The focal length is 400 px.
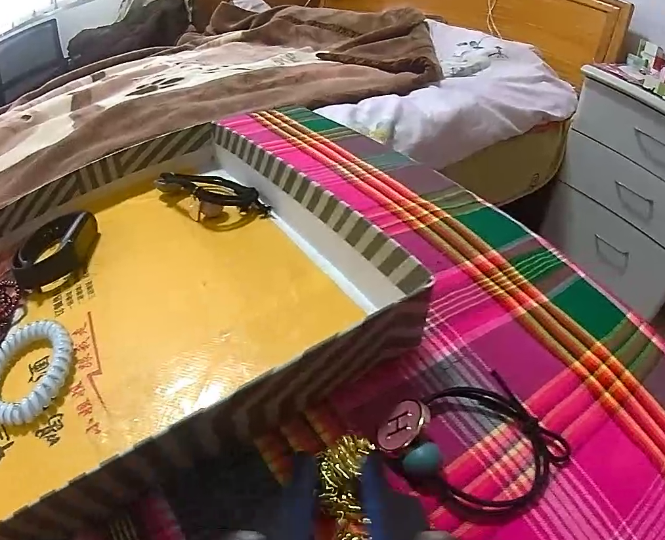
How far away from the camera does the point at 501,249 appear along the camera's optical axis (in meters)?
0.22

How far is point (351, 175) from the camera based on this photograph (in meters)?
0.28

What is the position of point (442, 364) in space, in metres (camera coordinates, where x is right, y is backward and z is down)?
(0.044, -0.155, 0.037)

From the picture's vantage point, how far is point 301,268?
0.20 meters

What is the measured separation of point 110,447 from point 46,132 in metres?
0.78

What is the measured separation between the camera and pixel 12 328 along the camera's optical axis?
16.5 cm

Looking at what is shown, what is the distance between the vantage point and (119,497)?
0.318 ft

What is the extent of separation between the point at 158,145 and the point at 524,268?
257 mm

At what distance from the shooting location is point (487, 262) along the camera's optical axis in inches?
8.23

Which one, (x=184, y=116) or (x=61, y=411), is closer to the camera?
(x=61, y=411)

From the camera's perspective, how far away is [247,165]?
25.4cm

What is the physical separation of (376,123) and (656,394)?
0.53 metres

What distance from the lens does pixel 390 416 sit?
13.5 cm

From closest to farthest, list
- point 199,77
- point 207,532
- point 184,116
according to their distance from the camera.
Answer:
point 207,532
point 184,116
point 199,77

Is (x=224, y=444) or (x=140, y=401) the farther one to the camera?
(x=140, y=401)

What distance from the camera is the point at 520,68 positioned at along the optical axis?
86.8 centimetres

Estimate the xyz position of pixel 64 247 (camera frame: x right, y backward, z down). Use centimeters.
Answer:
(-14.5, -18.6, -2.1)

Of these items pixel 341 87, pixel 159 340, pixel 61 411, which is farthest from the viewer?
pixel 341 87

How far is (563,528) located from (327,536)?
0.08 meters

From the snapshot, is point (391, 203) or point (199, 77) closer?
point (391, 203)

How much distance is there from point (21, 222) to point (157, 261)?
13.6 centimetres

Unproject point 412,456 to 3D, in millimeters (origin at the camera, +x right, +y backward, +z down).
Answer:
(26, -115, 58)

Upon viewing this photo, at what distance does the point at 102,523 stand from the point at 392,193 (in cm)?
24.3
